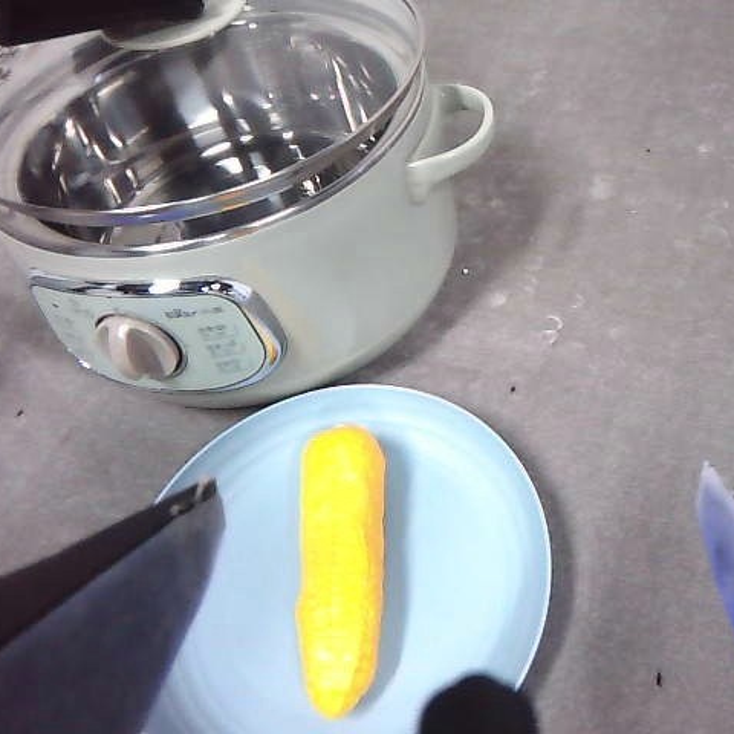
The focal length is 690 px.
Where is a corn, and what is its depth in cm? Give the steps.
Position in the image: (344, 566)
Edges: (299, 571), (384, 573)
Apparent size = sqrt((384 - 299)^2 + (573 - 571)^2) = 85 px
Real size ≈ 3.7 cm
Depth = focal length * real size / apparent size = 690 * 3.7 / 85 = 30.0 cm
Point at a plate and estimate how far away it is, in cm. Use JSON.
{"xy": [477, 526], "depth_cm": 34.0}
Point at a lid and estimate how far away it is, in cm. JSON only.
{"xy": [194, 144], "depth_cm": 45.8}
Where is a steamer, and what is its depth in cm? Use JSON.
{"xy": [376, 269], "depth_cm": 35.2}
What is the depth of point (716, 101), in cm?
54.2
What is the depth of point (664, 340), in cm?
40.6
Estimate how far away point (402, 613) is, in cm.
31.9
